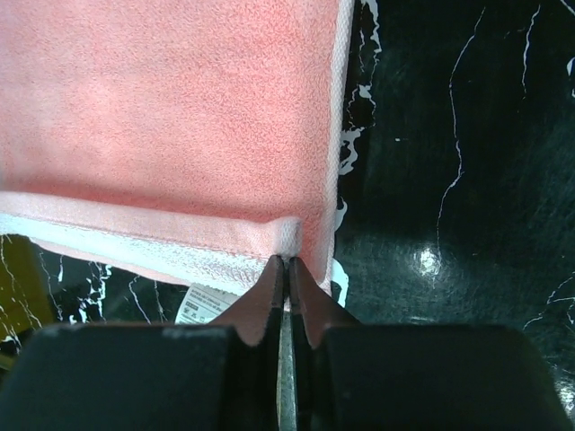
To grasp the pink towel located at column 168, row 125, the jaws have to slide left.
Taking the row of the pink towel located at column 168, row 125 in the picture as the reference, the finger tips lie below it.
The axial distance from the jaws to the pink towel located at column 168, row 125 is 7 centimeters.
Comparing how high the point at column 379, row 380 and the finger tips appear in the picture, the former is lower.
